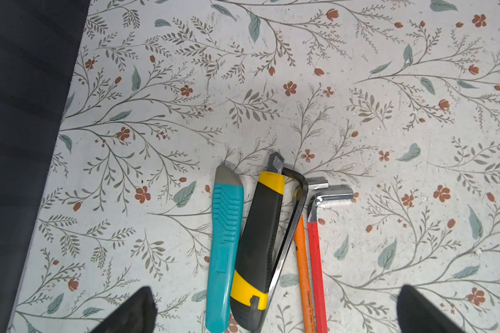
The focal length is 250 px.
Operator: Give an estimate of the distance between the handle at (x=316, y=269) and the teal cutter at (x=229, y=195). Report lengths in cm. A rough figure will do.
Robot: 12
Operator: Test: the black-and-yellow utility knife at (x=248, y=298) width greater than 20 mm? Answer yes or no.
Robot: yes
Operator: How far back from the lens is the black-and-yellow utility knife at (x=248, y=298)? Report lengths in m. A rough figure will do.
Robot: 0.24
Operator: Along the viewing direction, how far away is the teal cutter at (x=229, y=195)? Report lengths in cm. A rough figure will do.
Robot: 26
